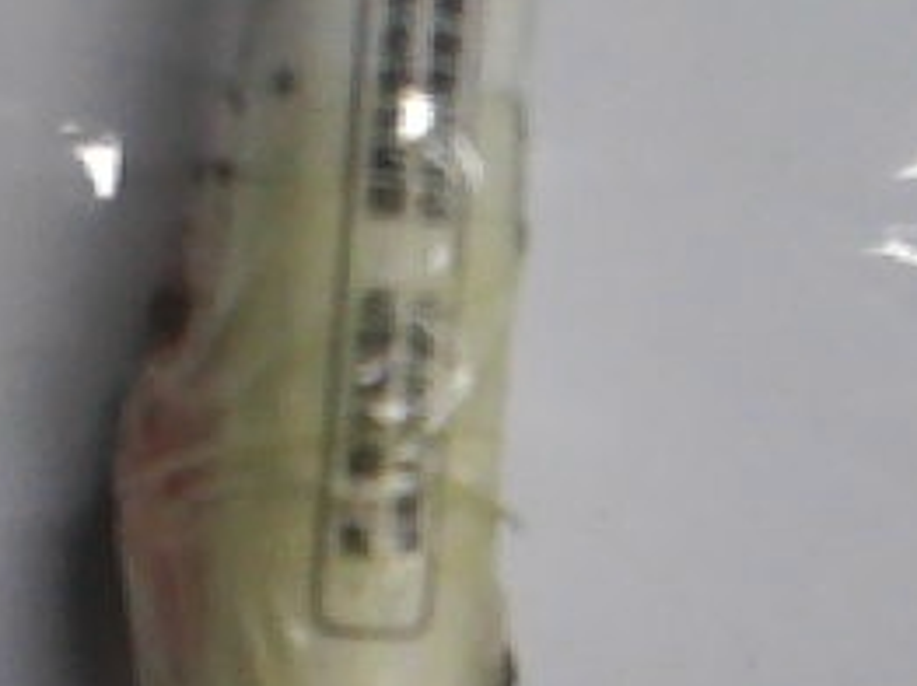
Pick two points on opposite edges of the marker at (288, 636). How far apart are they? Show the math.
True size: about 1.9 cm
Edge pixels: (135, 631), (506, 645)
Size in pixels = sqrt((506 - 135)^2 + (645 - 631)^2) = 371 px
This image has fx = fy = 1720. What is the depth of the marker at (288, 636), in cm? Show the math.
Distance = focal length * true size / size in pixels = 1720 * 1.9 / 371 = 8.8 cm
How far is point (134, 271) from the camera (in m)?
0.111
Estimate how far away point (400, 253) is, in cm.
8.2
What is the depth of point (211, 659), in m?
0.086
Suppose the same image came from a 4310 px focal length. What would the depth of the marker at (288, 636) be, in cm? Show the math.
Distance = focal length * true size / size in pixels = 4310 * 1.9 / 371 = 22.1 cm
